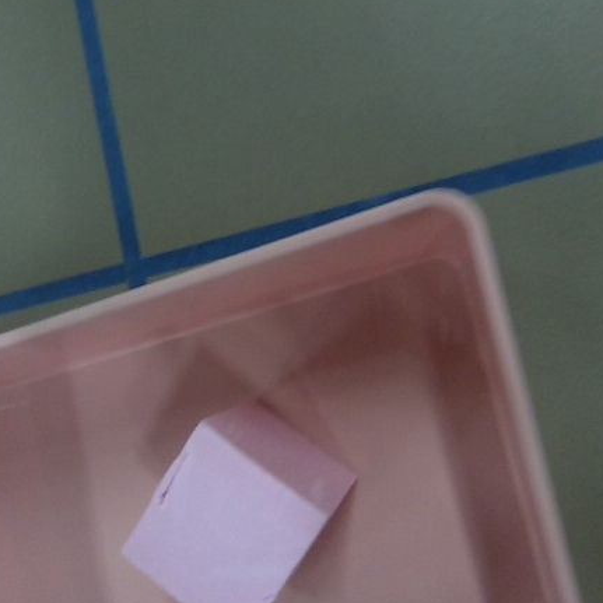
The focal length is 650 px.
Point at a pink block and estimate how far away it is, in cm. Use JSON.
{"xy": [249, 493], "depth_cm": 24.6}
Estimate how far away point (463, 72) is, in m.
0.288
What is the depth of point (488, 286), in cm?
19.2
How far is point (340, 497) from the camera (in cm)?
27.4
